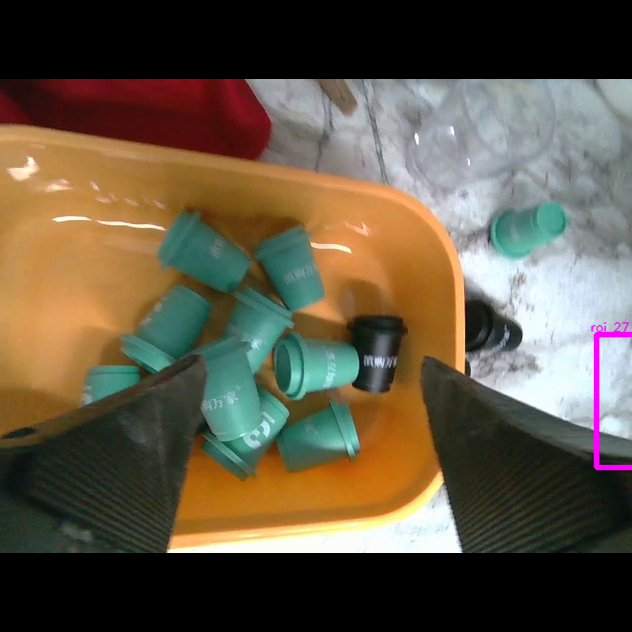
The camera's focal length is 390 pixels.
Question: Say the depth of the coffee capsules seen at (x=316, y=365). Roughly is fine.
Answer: 8 inches

